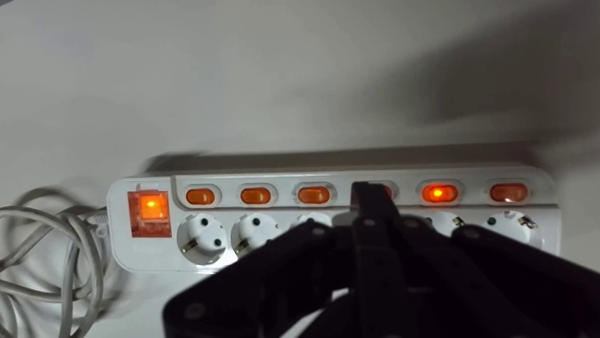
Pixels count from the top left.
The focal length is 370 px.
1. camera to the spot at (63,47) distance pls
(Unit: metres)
approximately 0.311 m
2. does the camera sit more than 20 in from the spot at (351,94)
nope
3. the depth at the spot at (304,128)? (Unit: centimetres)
approximately 28.5 cm
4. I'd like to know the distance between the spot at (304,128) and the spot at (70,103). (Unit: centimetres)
approximately 20.3 cm
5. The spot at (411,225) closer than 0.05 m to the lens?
nope
